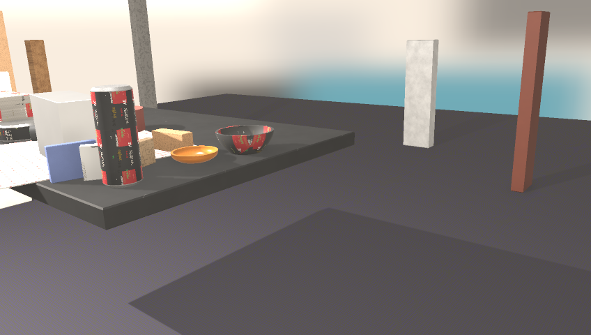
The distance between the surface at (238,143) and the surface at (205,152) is 6.4 cm.
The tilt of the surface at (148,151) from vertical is 0°.
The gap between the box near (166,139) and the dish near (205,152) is 0.8 cm.
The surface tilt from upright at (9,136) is 0°.
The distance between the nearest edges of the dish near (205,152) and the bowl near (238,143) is 1.2 cm.
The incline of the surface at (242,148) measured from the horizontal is 53°.
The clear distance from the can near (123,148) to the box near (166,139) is 13.9 cm.
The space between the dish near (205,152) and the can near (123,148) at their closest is 7.8 cm.
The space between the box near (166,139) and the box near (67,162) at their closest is 14.5 cm.
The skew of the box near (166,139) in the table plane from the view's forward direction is 55°.
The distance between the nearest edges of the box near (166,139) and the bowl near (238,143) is 4.1 cm.
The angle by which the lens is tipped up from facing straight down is 75°.
